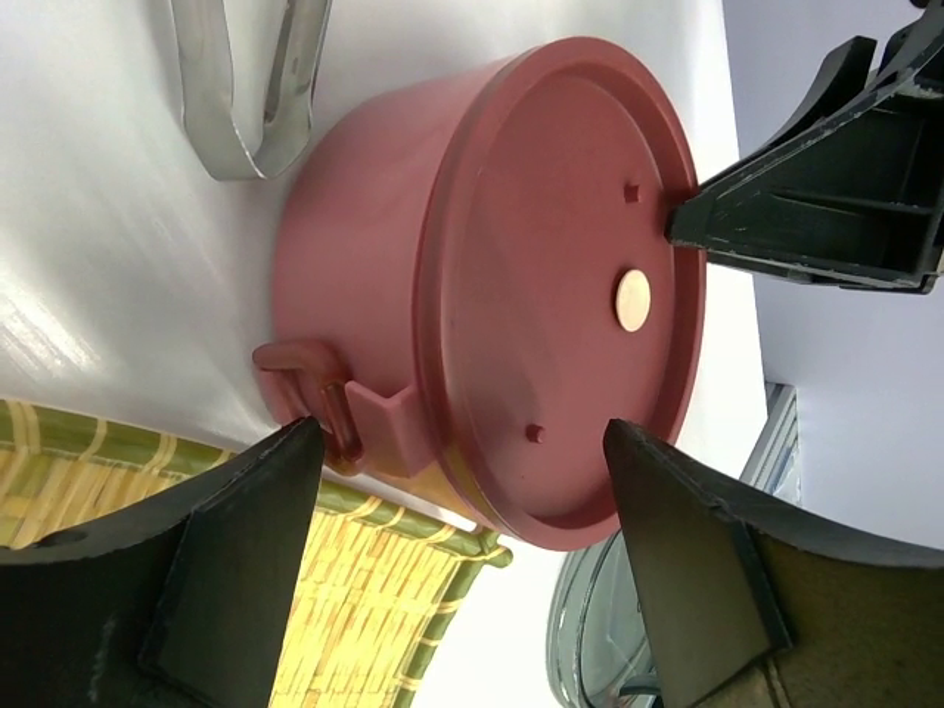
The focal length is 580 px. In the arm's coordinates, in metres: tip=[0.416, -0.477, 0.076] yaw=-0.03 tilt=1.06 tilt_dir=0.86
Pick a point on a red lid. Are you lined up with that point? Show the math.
Red lid: pixel (565, 173)
Where the gripper would land if lowered straight down: (466, 433)
Error right in the image ≈ 0.032 m
Error up in the image ≈ 0.070 m
Image right, in the arm's axes = (cos(yaw), sin(yaw)) = (cos(-0.03), sin(-0.03)) = (1.000, -0.030)
Image up, in the arm's axes = (-sin(yaw), cos(yaw)) = (0.030, 1.000)
Move = error right · image right + error up · image up = 0.032 · (1.000, -0.030) + 0.070 · (0.030, 1.000) = (0.034, 0.069) m
Target = tip + move = (0.416, -0.477) + (0.034, 0.069) = (0.450, -0.408) m
Distance to move = √(0.034² + 0.069²) = 0.077 m
Lined up (within 0.02 m)? 0.077 ≥ 0.02, so no
